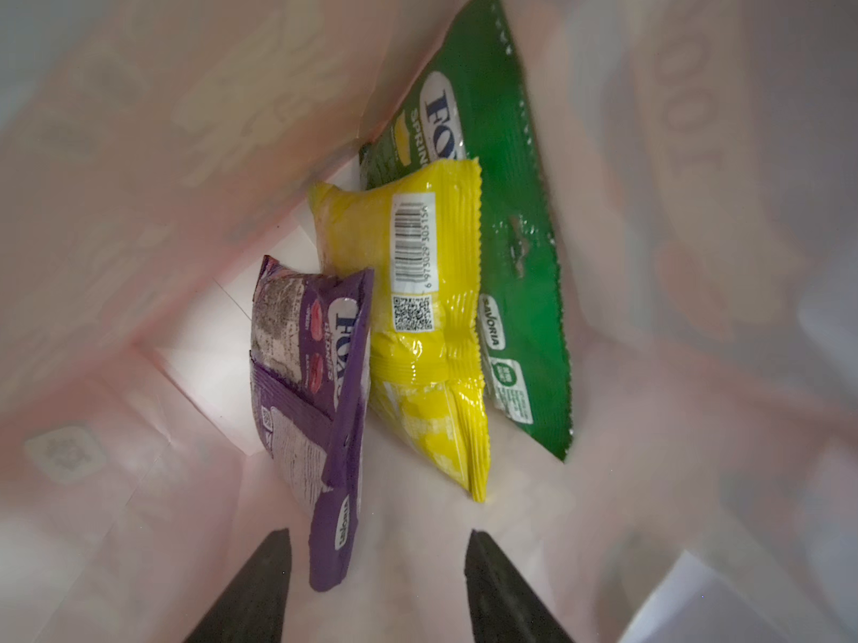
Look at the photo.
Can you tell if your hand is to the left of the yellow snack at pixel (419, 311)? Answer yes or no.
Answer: yes
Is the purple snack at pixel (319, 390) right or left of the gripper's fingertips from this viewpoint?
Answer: left
